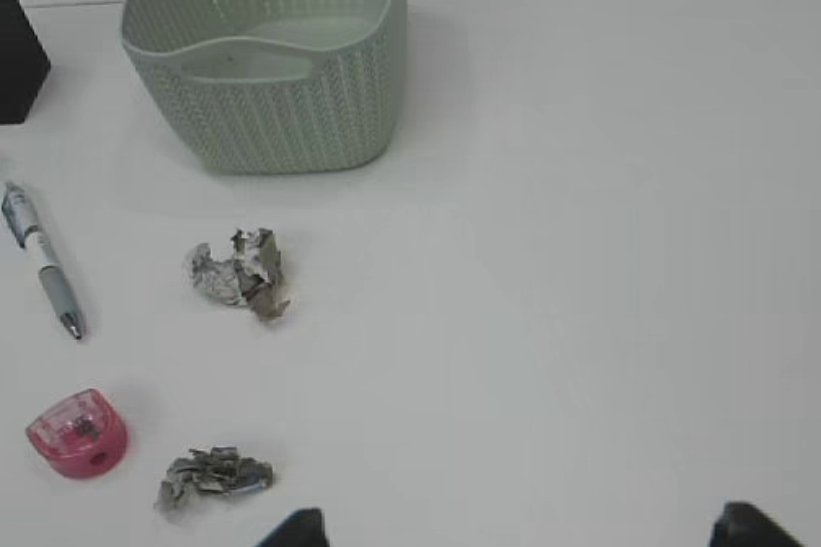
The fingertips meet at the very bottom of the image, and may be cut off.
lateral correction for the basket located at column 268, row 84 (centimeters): 13 to the left
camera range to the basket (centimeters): 44
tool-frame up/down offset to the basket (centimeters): 3 up
